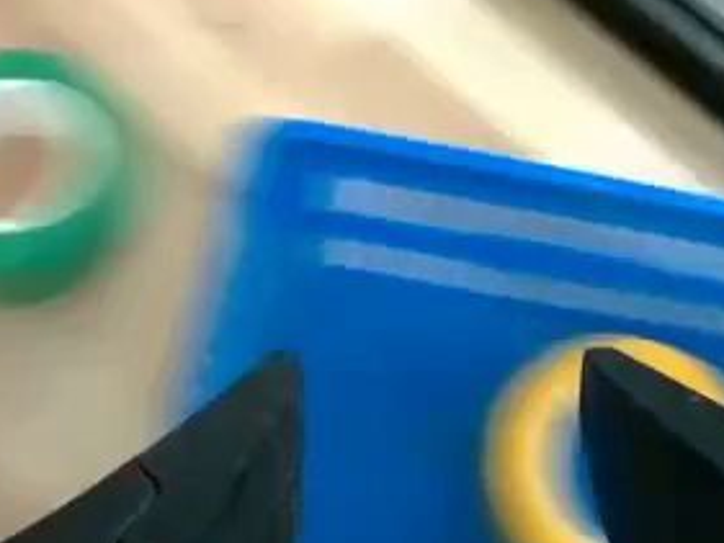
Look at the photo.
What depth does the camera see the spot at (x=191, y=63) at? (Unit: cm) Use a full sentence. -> Measured from the camera, the spot at (x=191, y=63) is 24.8cm away.
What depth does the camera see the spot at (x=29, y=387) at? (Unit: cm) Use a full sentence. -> Measured from the camera, the spot at (x=29, y=387) is 20.7cm away.
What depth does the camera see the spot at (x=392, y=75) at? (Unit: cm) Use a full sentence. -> Measured from the camera, the spot at (x=392, y=75) is 25.5cm away.
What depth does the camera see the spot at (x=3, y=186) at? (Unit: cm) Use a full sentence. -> Measured from the camera, the spot at (x=3, y=186) is 22.6cm away.
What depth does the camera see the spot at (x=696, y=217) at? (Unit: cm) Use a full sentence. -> Measured from the camera, the spot at (x=696, y=217) is 19.2cm away.
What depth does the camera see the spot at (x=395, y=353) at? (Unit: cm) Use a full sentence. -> Measured from the camera, the spot at (x=395, y=353) is 21.9cm away.
